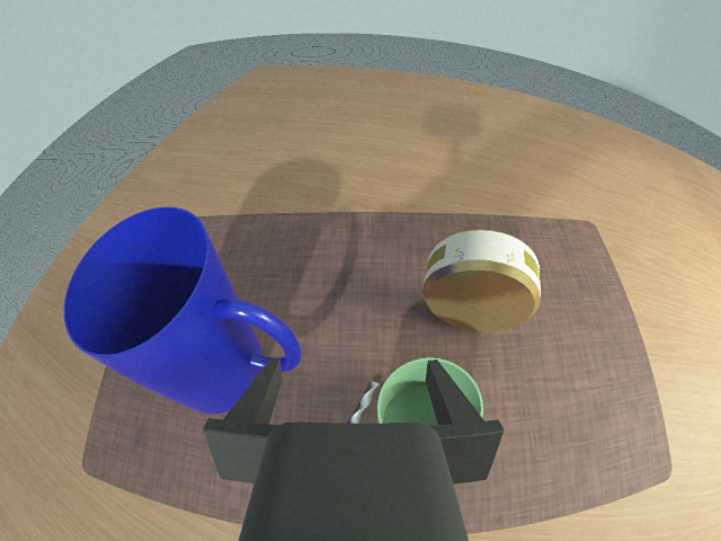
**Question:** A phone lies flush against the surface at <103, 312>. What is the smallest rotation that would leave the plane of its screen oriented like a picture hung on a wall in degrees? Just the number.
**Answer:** 3

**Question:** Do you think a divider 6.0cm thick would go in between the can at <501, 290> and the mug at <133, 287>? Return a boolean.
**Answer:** True

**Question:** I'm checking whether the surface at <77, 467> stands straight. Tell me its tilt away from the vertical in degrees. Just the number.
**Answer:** 89

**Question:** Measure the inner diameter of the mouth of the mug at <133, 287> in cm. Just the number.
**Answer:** 9.3

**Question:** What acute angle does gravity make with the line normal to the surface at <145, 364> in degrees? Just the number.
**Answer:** 88

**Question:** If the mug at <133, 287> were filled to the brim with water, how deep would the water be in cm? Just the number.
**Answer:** 12.0

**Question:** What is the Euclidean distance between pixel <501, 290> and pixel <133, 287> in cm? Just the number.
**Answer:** 24.8

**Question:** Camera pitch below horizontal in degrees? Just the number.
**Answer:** 53

